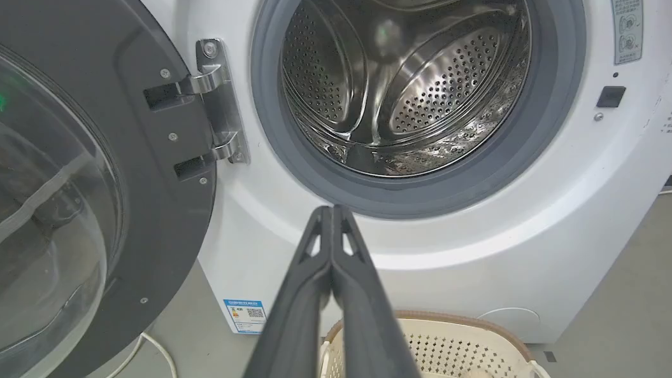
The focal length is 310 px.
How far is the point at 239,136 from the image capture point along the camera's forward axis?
36.9 centimetres

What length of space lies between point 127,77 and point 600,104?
0.45 meters

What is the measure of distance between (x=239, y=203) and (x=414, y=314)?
0.32 metres

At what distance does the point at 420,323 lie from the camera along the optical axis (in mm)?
486

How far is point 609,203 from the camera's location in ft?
1.18

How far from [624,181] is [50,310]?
2.060 feet

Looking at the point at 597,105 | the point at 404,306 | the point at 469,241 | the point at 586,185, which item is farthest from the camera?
the point at 404,306

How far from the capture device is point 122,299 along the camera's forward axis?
0.33 m

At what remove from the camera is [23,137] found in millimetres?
206

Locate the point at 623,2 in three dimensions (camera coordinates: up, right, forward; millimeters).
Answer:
(168, 257, 263)

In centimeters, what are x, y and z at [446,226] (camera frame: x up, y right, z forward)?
(-5.3, 15.1, 42.8)

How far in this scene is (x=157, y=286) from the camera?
351mm

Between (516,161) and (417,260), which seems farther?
(417,260)

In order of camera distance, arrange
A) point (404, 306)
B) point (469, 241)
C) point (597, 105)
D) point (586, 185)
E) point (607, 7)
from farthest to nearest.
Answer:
point (404, 306) > point (469, 241) > point (586, 185) > point (597, 105) > point (607, 7)

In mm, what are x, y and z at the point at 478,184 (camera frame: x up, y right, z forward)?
(5, 176, 385)

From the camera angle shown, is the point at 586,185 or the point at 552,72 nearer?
the point at 552,72

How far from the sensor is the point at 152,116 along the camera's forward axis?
0.917 ft

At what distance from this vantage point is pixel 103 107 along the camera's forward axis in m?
0.25

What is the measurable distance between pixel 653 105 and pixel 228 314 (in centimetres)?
66.4

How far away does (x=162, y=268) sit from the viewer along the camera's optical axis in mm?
345

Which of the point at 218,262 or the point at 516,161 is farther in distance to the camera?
the point at 218,262

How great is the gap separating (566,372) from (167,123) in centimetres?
73.4

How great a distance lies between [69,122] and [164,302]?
225 millimetres
